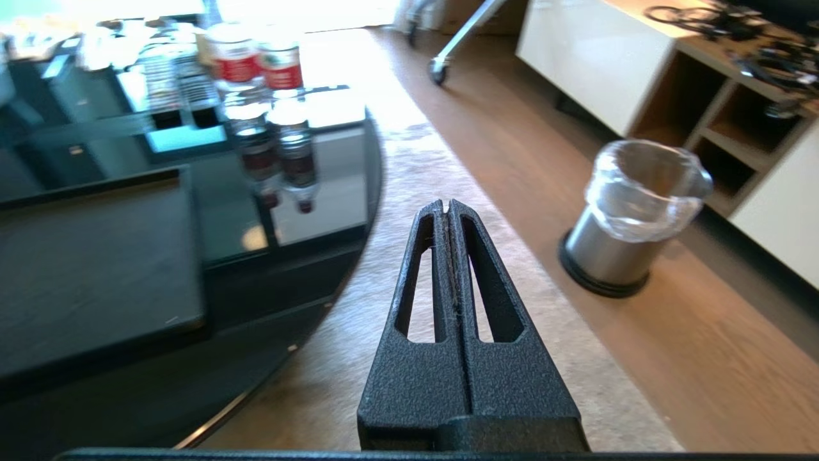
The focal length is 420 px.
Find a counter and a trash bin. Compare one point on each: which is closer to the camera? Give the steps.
Counter: pixel (307, 257), depth ≈ 47.2 cm
Trash bin: pixel (633, 211), depth ≈ 81.8 cm
Depths: 47.2 < 81.8
Closer to the camera: counter
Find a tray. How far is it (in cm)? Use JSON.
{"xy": [89, 269], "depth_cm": 44.2}
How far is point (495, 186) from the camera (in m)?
1.274
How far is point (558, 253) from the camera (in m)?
1.101
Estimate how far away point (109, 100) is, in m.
0.669
